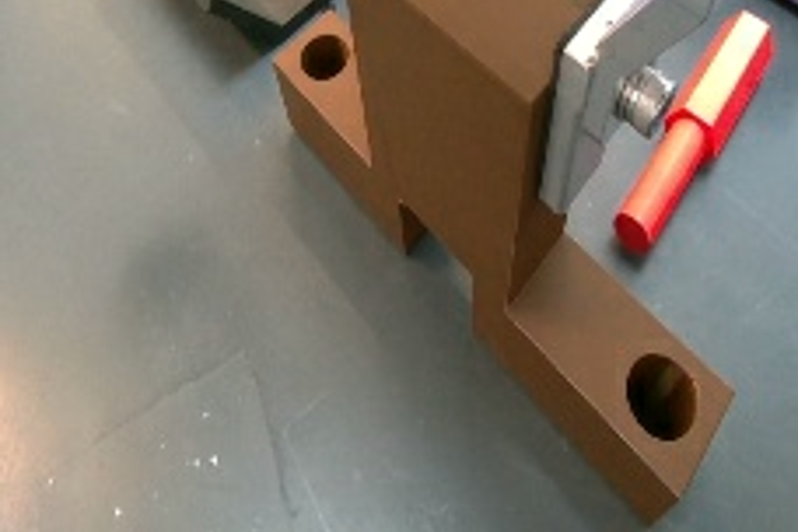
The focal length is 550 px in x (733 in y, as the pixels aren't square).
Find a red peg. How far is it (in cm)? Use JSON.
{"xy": [733, 68], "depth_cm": 21.8}
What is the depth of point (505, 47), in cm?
11.4
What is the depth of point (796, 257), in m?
0.20
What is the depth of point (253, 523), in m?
0.17
